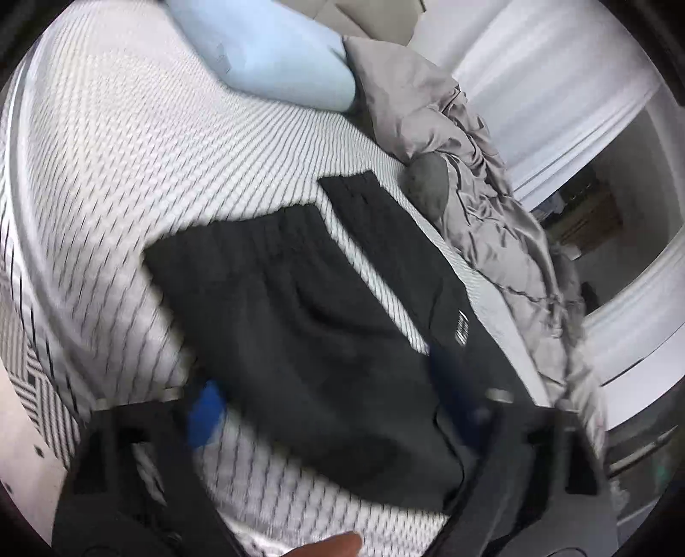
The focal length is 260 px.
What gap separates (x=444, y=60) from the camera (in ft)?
4.055

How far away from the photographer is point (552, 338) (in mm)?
592

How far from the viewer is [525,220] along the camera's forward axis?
2.168 ft

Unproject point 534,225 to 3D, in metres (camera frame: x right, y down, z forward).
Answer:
(0.634, -0.148, 0.652)

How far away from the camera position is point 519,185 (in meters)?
1.543

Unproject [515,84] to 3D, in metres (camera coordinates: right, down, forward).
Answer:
(1.223, -1.268, 1.120)

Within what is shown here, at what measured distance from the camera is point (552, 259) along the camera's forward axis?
25.48 inches

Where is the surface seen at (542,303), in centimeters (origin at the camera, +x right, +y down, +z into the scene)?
(63.5, 9.5, 62.2)

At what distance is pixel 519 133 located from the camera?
1.344 metres

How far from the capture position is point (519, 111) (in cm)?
124.1

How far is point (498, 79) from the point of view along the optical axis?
1159mm

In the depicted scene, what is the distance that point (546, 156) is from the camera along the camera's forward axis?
130.6 centimetres
